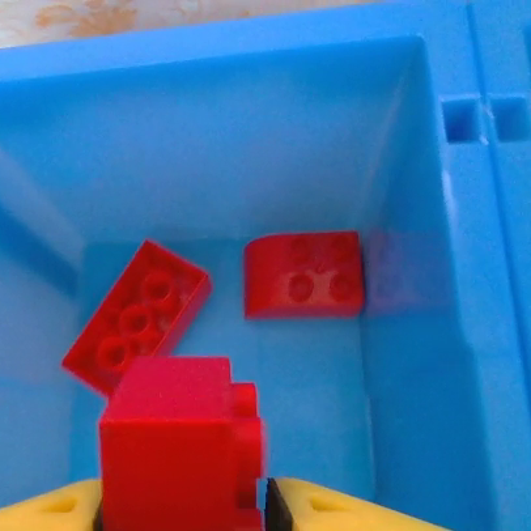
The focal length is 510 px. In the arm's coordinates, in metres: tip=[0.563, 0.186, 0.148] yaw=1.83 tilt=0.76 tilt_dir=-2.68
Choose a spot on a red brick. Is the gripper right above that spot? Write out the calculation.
Red brick: at (181, 485)
Where the gripper would land: (194, 501)
Offset right in the picture ≈ 0.003 m
Offset up in the picture ≈ 0.003 m
Picture right, in the arm's axes = (cos(yaw), sin(yaw)) = (cos(1.83), sin(1.83)) = (-0.256, 0.967)
Picture up, in the arm's axes = (-sin(yaw), cos(yaw)) = (-0.967, -0.256)
Move = offset right × picture right + offset up × picture up = 0.003 × (-0.256, 0.967) + 0.003 × (-0.967, -0.256) = (-0.004, 0.002) m
New position = tip + move = (0.563, 0.186) + (-0.004, 0.002) = (0.559, 0.188) m
Distance to move = √((-0.004)² + 0.002²) = 0.004 m
Lined up (within 0.02 m)? 0.004 < 0.02, so yes
